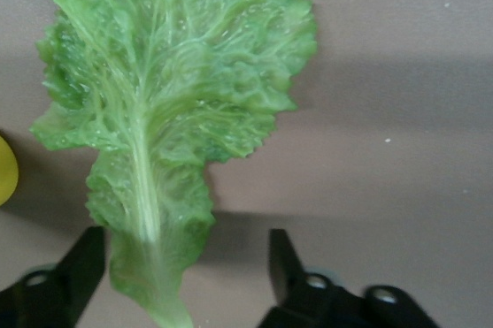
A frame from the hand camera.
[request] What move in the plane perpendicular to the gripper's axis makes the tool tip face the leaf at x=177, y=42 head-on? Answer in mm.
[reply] 3 to the left / 92 up
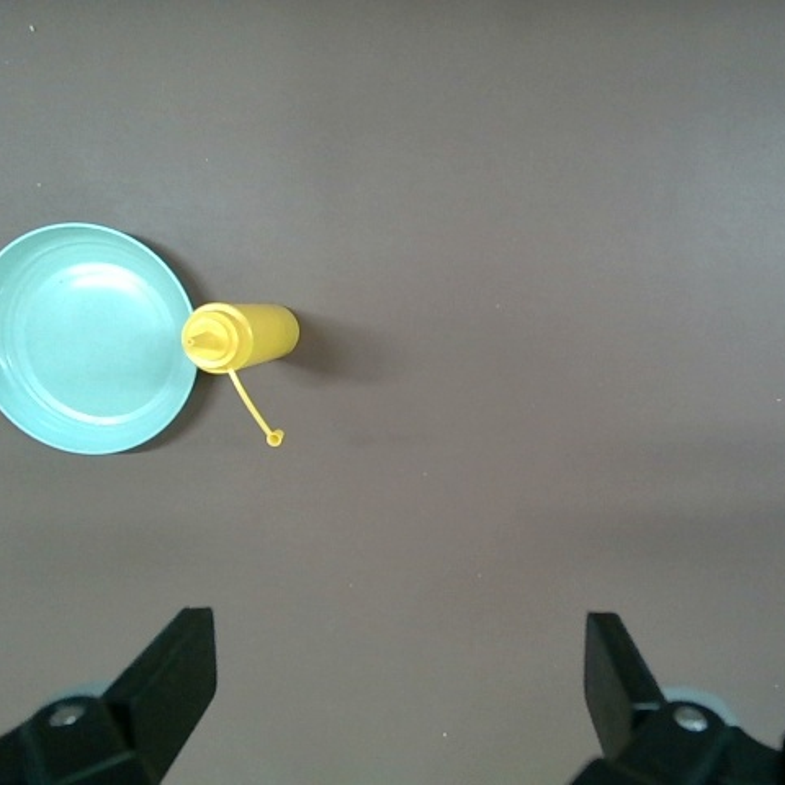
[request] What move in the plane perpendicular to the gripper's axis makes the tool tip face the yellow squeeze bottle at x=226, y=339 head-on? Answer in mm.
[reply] 130 to the left / 67 up
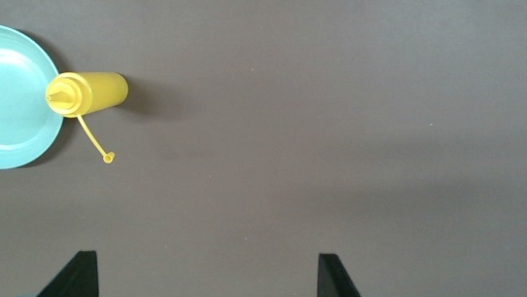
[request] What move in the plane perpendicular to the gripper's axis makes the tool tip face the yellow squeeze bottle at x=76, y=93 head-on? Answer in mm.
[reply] 150 to the left / 65 up
